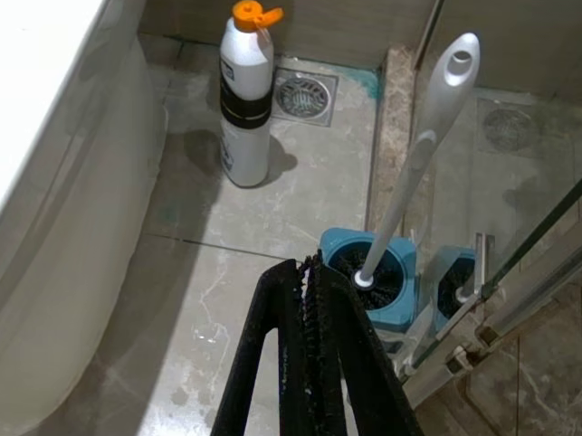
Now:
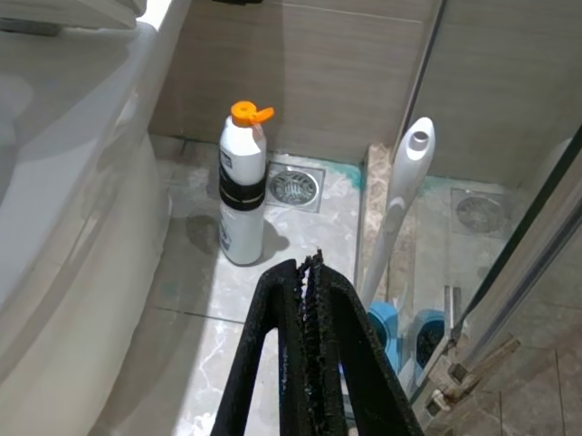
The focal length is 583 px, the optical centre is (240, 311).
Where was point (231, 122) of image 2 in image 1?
[233, 26]
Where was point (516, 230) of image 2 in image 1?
[577, 181]
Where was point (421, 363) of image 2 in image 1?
[443, 313]
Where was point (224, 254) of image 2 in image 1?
[225, 175]
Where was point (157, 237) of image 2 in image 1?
[153, 156]
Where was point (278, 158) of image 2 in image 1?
[286, 63]
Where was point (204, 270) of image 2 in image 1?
[204, 193]
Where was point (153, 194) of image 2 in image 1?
[146, 109]
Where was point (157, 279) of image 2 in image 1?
[154, 202]
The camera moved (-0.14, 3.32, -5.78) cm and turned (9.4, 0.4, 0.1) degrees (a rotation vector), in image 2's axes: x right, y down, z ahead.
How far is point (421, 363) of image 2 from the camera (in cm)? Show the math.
Same point in image 1: (443, 313)
Lens distortion: small
With the camera's turn undone = (443, 313) rotated by (-9.4, -0.4, -0.1) degrees = (441, 409)
Shift in y = 409 - 363 = 46 px
Pixels from centre = 409 - 311 = 98 px
Depth = (focal length * move down - pixels from centre * move ahead) / shift = (583 * 3.32 - 98 * (-5.78)) / 46 = (1935.56 - (-566.44)) / 46 = 2502 / 46 = 54.4 cm
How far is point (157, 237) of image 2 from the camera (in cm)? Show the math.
Same point in image 1: (153, 156)
Lens distortion: small
With the camera's turn undone = (153, 156) rotated by (-9.4, -0.4, -0.1) degrees = (151, 255)
Shift in y = 255 - 237 = 18 px
Pixels from centre = 255 - 311 = -56 px
Depth = (focal length * move down - pixels from centre * move ahead) / shift = (583 * 3.32 - (-56) * (-5.78)) / 18 = (1935.56 - 323.68) / 18 = 1611.88 / 18 = 89.5 cm
